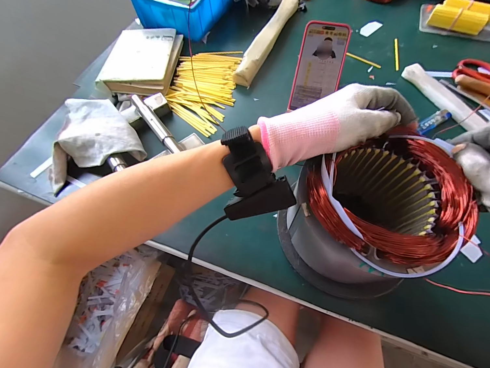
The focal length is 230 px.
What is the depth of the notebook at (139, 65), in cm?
55.2
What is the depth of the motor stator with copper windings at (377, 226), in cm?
27.4
